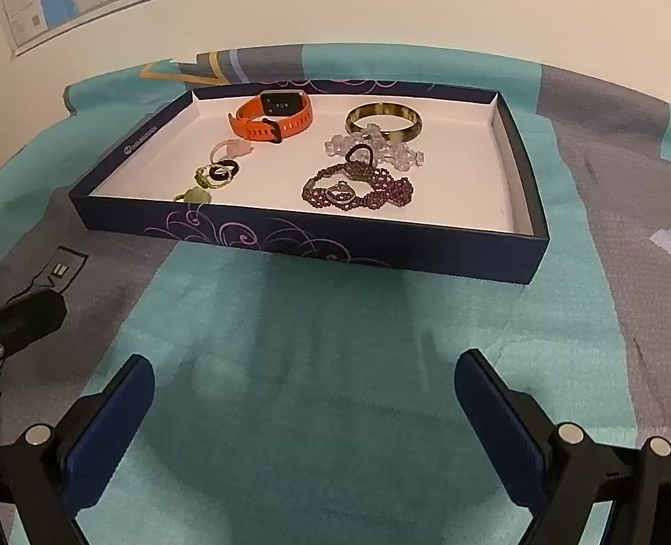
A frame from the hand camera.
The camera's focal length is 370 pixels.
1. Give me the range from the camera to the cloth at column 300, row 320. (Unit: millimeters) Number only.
169
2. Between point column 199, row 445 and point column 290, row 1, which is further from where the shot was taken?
point column 290, row 1
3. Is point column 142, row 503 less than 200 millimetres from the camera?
Yep.
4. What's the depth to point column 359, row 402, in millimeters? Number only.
140
